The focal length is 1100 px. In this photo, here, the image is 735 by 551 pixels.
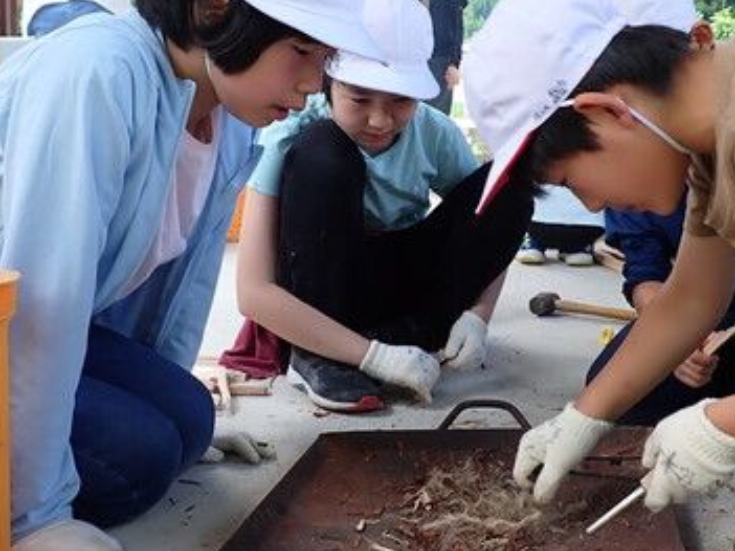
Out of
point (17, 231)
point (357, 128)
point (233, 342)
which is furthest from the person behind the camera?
point (233, 342)

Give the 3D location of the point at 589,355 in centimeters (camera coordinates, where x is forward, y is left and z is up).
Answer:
(298, -60, -22)

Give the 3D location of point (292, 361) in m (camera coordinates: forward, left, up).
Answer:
(2.61, 0.18, -0.20)

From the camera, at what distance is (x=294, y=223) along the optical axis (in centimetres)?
245

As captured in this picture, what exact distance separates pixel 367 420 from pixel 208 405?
0.53 metres

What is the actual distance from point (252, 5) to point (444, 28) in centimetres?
696

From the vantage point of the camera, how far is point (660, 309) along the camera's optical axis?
5.65 feet

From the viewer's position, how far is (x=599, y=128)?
135cm

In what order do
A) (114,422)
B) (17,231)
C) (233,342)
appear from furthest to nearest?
(233,342) > (114,422) > (17,231)

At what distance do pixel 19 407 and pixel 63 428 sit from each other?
0.07 meters

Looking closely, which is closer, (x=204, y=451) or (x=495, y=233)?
(x=204, y=451)

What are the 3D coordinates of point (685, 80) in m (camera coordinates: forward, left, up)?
(1.33, -0.39, 0.24)

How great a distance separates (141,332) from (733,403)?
1.11 meters

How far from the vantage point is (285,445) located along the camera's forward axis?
223 cm

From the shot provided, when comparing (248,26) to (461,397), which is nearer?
(248,26)

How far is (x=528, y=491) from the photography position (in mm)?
1741

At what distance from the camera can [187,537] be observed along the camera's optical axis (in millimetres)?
1732

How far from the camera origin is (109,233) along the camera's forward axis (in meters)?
1.59

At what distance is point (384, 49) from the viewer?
2.27 meters

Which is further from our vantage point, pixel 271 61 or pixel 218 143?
pixel 218 143

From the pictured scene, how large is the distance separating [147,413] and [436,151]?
1.19 meters

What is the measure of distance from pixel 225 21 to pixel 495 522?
2.69 feet

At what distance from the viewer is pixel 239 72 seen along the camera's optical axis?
5.18 ft
